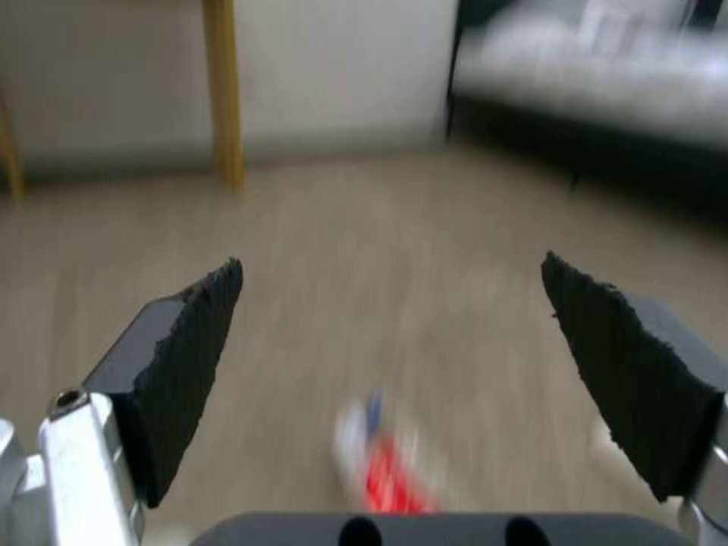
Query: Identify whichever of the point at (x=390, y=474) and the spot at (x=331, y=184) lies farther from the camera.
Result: the spot at (x=331, y=184)
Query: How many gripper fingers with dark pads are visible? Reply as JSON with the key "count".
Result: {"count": 2}
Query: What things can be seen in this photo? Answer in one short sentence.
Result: A blurry red, white and blue object on a brown floor, yellowish legs by a pale wall, a dark piece of furniture with something pale on top, a pale thing partly behind the right finger, and the gripper's own fingers.
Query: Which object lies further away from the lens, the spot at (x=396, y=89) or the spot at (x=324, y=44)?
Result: the spot at (x=396, y=89)
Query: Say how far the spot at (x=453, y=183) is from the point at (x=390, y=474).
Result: 4.7 ft
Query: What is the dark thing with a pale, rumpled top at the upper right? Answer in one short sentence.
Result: It looks like a bed with a dark frame and pale bedding, though it is blurry.
